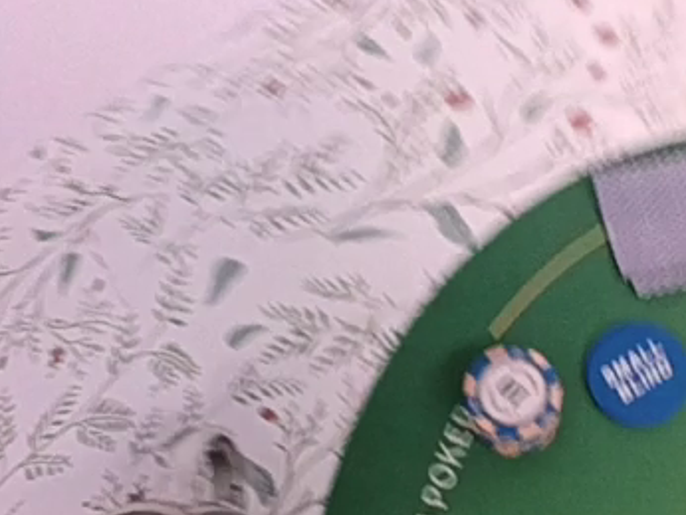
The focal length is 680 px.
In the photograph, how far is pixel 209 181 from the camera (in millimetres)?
416

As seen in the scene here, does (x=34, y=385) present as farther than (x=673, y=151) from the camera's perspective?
Yes

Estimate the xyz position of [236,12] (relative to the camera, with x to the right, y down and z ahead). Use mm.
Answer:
(-79, -185, 485)

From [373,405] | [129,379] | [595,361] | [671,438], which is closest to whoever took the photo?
[671,438]

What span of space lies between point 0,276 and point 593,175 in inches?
15.24

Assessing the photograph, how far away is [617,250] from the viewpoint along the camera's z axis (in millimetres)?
308

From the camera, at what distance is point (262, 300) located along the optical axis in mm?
360

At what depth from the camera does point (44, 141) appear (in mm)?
492

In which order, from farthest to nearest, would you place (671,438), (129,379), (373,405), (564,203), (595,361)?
(129,379) → (564,203) → (373,405) → (595,361) → (671,438)

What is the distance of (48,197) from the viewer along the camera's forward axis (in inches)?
18.04

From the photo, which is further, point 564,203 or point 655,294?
point 564,203

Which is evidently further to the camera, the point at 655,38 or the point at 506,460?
the point at 655,38

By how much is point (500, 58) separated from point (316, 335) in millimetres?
205

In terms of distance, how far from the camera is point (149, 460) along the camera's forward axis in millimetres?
332

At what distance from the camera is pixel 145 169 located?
43.9 cm

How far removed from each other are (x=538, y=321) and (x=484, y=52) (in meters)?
0.186

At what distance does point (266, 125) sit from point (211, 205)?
0.064 meters

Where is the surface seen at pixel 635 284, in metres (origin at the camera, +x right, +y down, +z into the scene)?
(0.137, 0.011, 0.298)

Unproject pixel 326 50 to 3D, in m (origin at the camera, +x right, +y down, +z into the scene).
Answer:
(-0.011, -0.140, 0.444)

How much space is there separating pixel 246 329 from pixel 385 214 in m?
0.096

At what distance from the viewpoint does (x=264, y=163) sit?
0.409 metres

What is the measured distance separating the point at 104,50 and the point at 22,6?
73mm

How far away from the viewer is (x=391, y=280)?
13.53 inches
